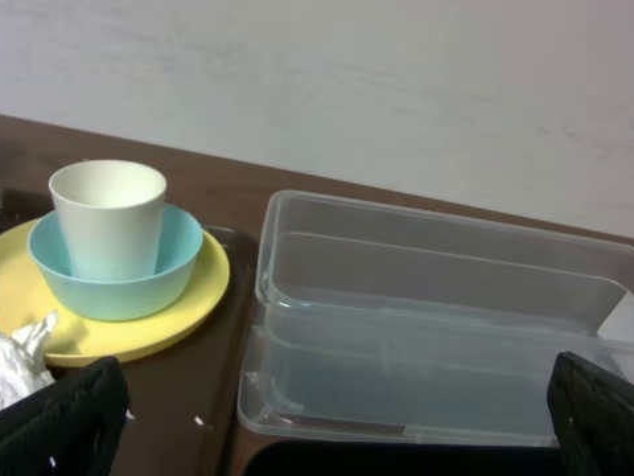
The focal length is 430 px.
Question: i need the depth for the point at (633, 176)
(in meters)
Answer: 0.583

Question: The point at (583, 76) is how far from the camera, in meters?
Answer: 0.523

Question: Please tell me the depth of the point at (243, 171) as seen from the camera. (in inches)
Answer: 22.9

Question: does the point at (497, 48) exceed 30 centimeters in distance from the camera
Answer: Yes.

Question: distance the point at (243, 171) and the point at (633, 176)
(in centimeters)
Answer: 54.2

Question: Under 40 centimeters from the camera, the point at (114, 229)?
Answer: Yes.

